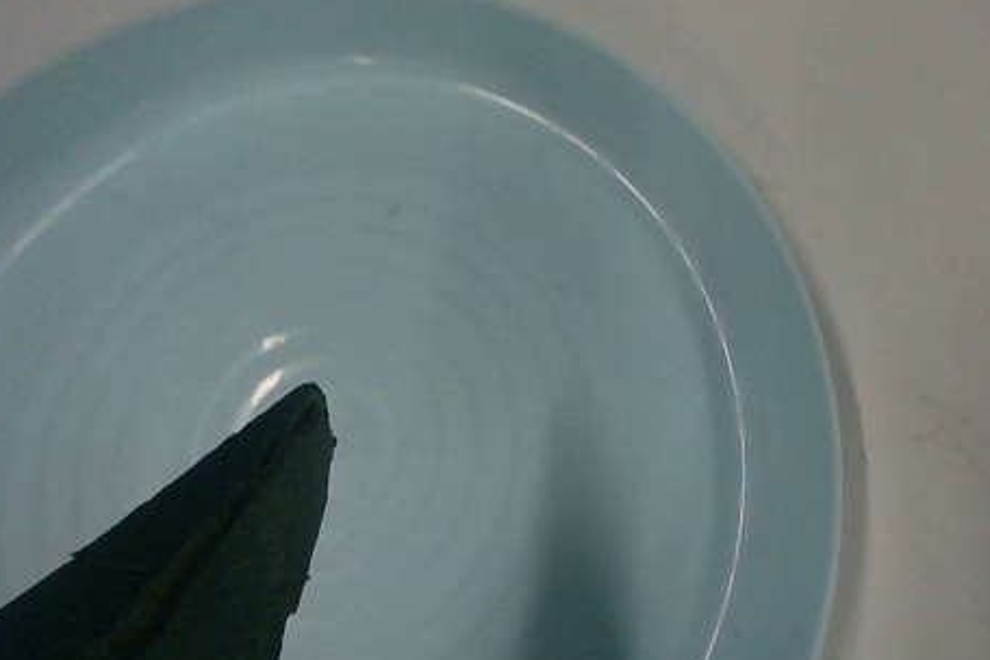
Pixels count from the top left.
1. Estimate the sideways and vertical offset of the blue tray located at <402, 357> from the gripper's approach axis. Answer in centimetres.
left 4.9, down 3.4
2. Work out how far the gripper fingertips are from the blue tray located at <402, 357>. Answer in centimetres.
8.0
